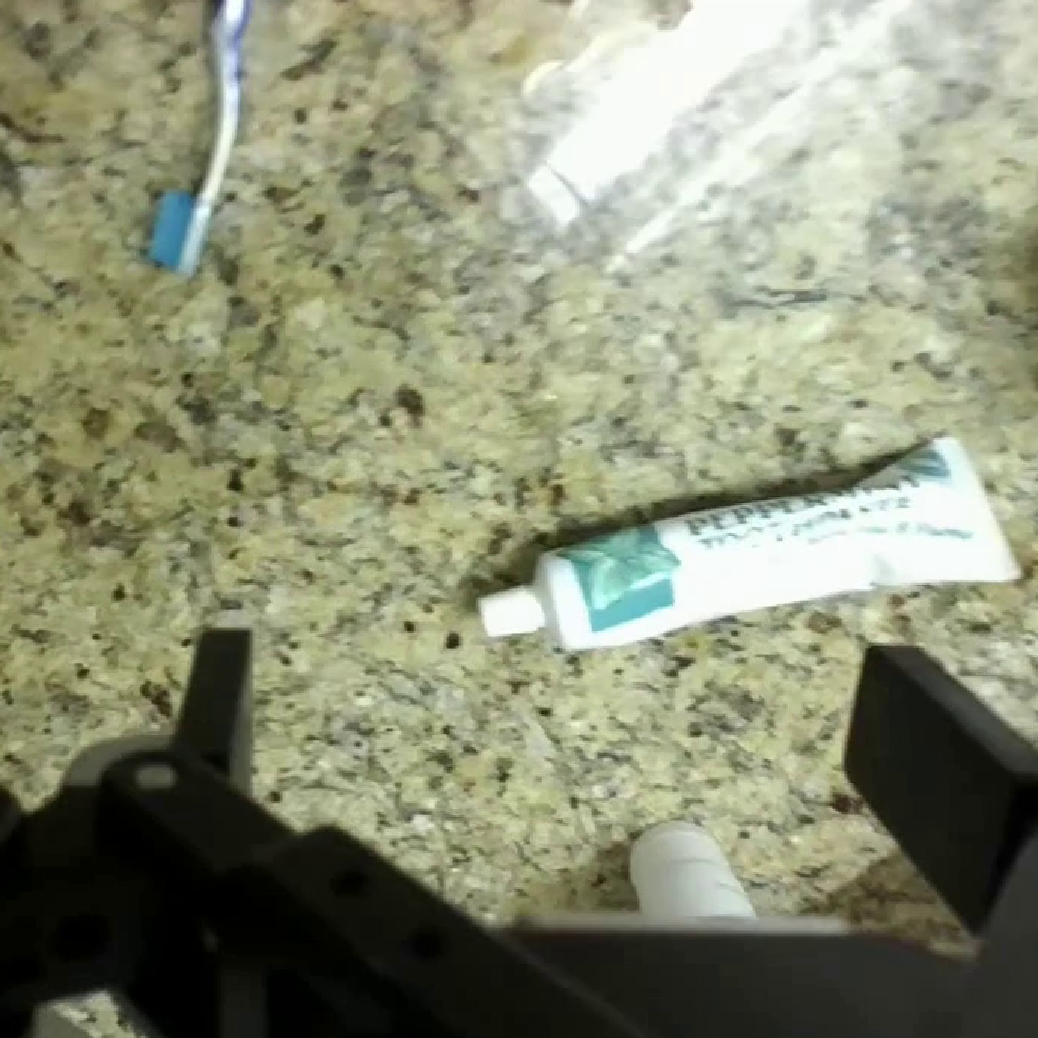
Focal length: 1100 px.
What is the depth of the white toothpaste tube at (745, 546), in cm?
35.3
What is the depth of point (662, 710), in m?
0.423
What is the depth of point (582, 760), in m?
0.433
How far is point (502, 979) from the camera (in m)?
0.079
